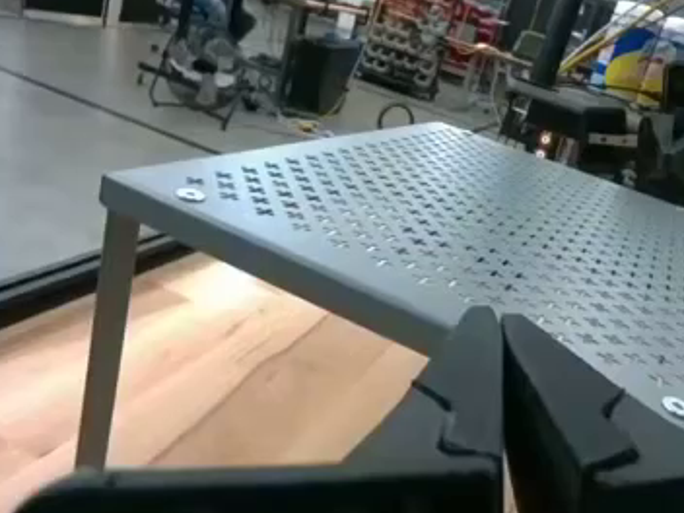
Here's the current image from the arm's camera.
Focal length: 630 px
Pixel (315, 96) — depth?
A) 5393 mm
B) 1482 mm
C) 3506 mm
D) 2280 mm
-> C)
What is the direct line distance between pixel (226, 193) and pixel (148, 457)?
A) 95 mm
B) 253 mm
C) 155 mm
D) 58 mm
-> C)
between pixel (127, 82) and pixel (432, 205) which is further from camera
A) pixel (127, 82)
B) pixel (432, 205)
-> A)
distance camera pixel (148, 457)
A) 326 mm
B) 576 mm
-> A)
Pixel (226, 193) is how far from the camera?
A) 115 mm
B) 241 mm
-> B)
